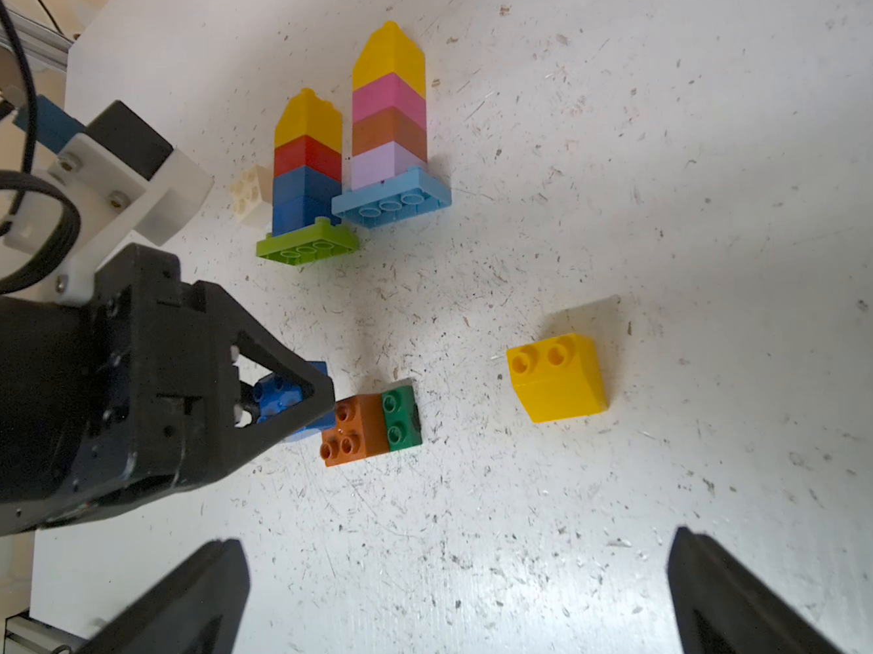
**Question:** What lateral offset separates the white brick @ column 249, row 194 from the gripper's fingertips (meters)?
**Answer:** My estimate is 0.151 meters left.

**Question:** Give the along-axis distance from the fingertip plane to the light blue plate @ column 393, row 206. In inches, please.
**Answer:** Around 7.6 inches to go.

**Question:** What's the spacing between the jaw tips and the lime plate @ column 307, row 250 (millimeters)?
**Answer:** About 237 millimeters from the lime plate @ column 307, row 250.

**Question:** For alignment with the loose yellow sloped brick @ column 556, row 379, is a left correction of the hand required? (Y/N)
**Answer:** N.

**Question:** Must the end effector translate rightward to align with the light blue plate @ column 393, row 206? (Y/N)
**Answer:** N.

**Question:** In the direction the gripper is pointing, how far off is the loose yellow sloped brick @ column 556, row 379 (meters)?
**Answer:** That'd be 0.090 meters.

